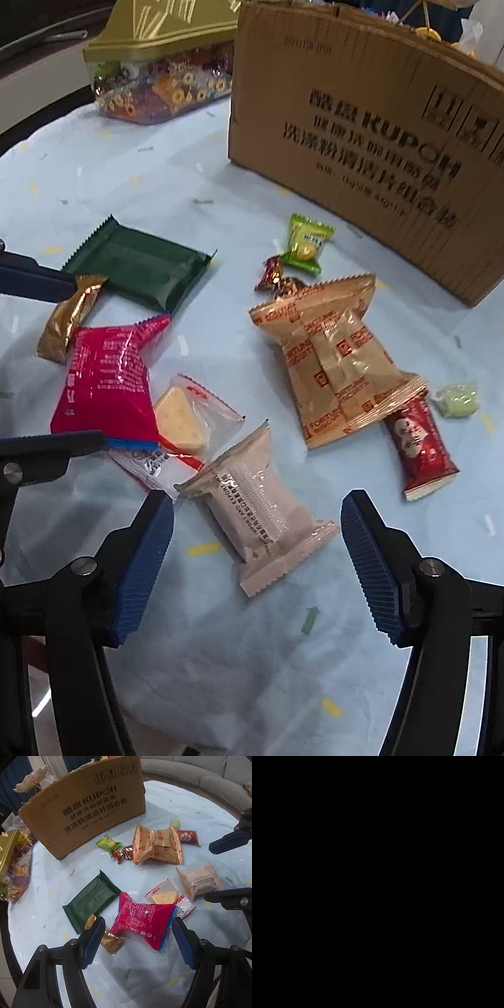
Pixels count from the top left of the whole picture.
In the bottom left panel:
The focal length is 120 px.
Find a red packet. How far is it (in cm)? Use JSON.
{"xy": [143, 917], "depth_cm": 12.5}
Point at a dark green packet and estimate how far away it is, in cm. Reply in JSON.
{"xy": [93, 901], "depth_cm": 16.0}
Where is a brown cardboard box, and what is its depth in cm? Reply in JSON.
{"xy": [85, 804], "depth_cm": 15.4}
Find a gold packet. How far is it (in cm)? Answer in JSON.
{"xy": [108, 940], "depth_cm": 13.6}
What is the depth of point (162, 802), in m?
0.258
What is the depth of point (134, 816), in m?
0.235
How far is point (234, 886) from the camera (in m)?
0.150
